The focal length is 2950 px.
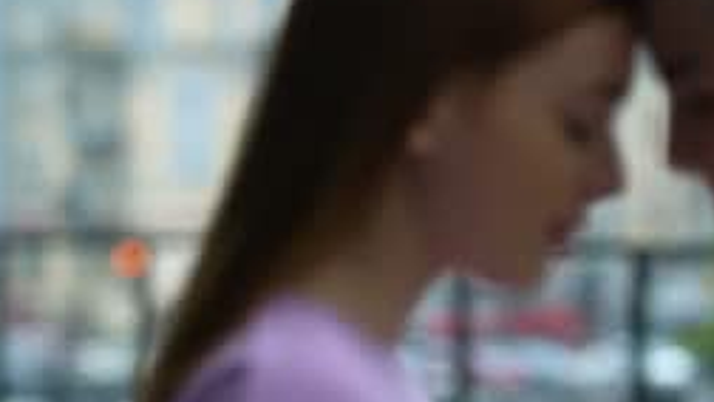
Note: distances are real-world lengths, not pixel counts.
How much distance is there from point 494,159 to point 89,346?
9.23 meters

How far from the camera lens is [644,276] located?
791 cm

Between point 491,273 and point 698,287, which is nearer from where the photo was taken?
point 491,273

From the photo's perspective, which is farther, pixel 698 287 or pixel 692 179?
pixel 698 287

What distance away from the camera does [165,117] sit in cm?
2804

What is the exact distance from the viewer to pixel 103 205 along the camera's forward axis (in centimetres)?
3230

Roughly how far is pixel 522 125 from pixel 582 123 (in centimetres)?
2

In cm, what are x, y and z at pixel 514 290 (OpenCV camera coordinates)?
(5, 3, 101)

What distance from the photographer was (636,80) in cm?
99

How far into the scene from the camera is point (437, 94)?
3.09ft

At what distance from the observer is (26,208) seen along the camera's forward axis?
105 ft

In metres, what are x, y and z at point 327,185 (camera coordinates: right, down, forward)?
(-0.01, 0.00, 0.94)

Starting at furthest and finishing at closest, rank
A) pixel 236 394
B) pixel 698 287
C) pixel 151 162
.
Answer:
1. pixel 151 162
2. pixel 698 287
3. pixel 236 394

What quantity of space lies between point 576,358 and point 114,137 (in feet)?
71.3

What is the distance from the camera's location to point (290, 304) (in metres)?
0.94

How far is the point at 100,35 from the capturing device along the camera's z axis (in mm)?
30304

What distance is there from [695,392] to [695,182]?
7144 mm

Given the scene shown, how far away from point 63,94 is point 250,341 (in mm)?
30987

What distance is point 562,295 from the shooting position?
7623 mm

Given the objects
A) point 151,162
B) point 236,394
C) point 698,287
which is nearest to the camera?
point 236,394

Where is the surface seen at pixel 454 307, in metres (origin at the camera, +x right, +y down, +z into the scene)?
(0.28, 0.31, 8.51)

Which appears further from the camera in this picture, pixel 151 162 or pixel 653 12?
pixel 151 162

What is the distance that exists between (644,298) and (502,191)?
6996 mm
